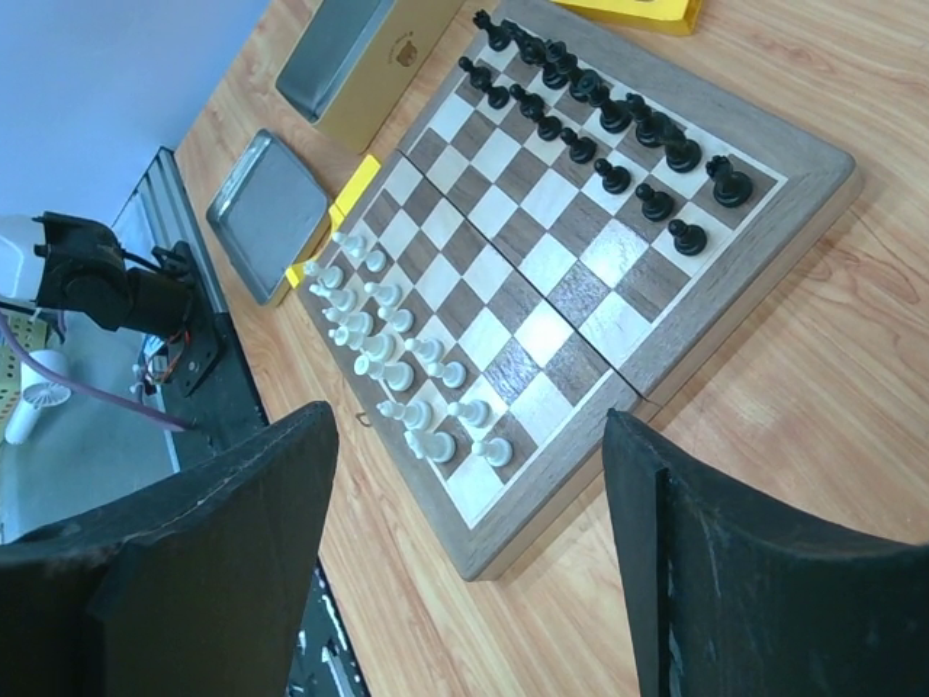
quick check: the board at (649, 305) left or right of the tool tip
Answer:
right
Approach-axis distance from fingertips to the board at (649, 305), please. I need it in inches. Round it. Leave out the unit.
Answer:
5
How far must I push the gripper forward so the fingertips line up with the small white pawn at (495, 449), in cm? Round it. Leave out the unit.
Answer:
10
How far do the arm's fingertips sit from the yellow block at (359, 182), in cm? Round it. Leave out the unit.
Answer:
39
